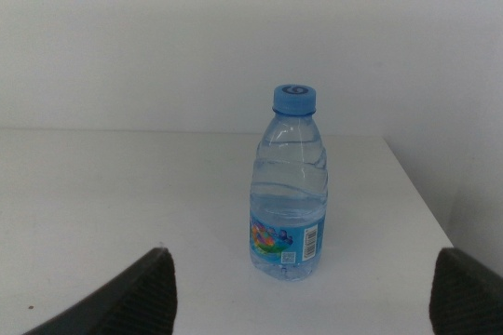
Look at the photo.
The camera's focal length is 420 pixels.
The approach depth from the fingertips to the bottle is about 203mm.
